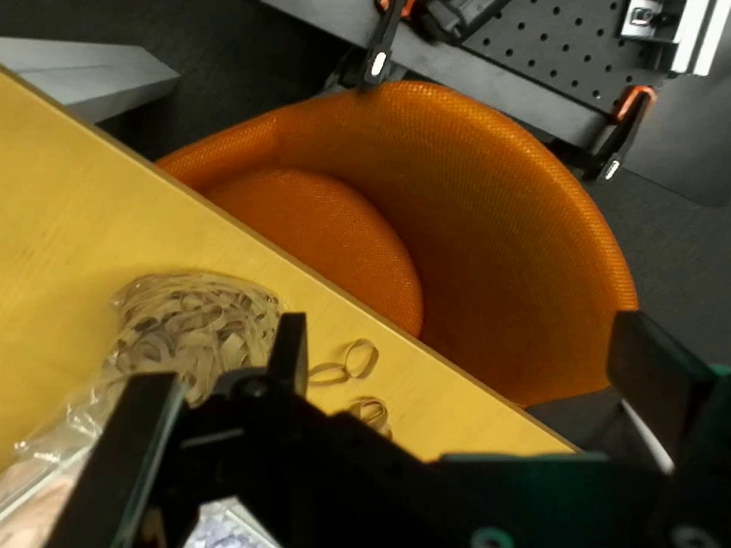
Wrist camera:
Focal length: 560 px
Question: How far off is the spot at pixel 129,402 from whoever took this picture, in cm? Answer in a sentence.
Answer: The z-distance from the camera to the spot at pixel 129,402 is 10.6 centimeters.

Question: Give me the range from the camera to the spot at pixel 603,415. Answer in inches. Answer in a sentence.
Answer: The spot at pixel 603,415 lies at roughly 69.7 inches from the camera.

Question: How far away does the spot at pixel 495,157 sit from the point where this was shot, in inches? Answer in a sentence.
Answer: The spot at pixel 495,157 lies at roughly 22.8 inches from the camera.

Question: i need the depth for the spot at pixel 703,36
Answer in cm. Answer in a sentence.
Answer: The range from the camera to the spot at pixel 703,36 is 53.1 centimeters.

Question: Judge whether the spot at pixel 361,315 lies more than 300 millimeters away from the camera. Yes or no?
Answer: yes

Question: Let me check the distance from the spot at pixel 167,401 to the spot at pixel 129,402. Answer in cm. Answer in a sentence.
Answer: Measured in 3D, the distance from the spot at pixel 167,401 to the spot at pixel 129,402 is 0.7 centimeters.

